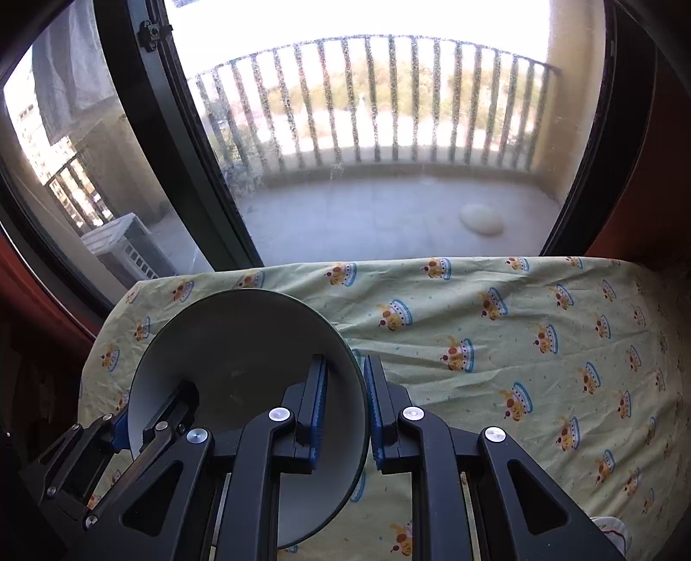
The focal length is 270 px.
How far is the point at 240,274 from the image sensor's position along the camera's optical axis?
33.5 centimetres

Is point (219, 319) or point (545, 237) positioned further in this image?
point (545, 237)

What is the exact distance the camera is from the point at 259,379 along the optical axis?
129mm

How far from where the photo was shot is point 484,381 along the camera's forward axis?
0.22m

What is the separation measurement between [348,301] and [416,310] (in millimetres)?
74

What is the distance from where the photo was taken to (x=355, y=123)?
37.6 centimetres

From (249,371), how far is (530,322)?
0.29 metres

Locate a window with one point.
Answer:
(390,129)

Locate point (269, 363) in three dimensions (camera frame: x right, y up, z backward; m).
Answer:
(-0.039, -0.042, -0.127)

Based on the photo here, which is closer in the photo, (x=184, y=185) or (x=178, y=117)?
(x=178, y=117)

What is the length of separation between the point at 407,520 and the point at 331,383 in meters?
0.17

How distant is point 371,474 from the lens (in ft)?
0.60

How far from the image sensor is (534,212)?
0.46 m

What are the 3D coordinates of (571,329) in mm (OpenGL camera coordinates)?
(276, -55, -234)

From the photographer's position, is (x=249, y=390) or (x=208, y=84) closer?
(x=249, y=390)

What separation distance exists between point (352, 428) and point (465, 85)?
18.12 inches

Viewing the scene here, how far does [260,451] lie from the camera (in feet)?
0.20

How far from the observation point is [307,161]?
429 millimetres
